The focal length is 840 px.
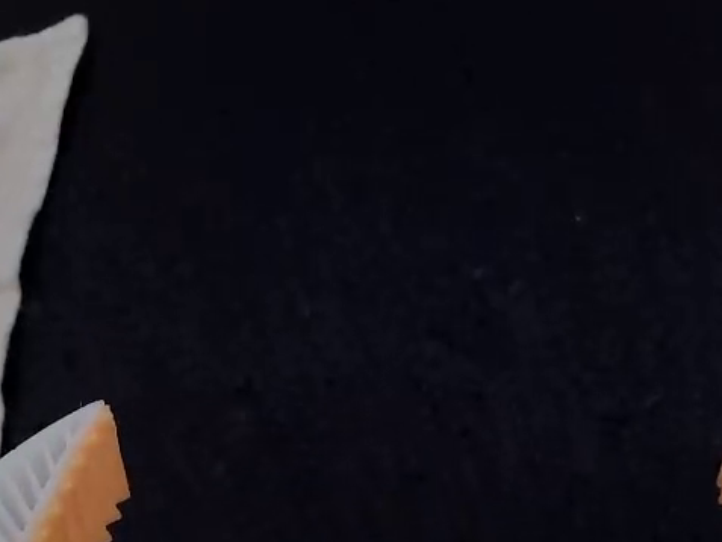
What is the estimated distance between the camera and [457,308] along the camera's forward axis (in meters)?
0.239

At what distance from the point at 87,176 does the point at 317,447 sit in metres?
0.123

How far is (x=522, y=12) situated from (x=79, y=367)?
0.201m

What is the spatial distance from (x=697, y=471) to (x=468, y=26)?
0.576ft

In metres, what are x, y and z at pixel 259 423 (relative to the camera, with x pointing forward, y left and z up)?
(0.225, 0.028, -0.041)

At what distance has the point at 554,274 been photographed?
24.3 centimetres

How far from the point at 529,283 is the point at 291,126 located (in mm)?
94

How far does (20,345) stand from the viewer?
0.239m

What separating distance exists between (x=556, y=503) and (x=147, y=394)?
0.117 m

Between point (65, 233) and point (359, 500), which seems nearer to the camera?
point (359, 500)

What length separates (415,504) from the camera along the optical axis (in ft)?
0.694

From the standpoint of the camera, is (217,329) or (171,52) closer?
(217,329)

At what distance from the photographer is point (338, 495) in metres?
0.214

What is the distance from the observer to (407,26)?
29.4 cm

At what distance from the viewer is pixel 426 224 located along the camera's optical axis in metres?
0.253

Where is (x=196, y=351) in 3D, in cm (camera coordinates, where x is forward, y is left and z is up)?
(23.6, 4.8, -2.3)

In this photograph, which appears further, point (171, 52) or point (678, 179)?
point (171, 52)

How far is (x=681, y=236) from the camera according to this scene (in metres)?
0.246

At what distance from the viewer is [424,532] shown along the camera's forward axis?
0.208 meters

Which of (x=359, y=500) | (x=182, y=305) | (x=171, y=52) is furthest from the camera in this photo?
(x=171, y=52)

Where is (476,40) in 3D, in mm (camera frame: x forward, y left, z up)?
(290, -41, 83)

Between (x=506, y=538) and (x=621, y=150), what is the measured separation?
13.3 centimetres

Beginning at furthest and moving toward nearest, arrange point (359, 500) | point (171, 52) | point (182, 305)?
point (171, 52), point (182, 305), point (359, 500)
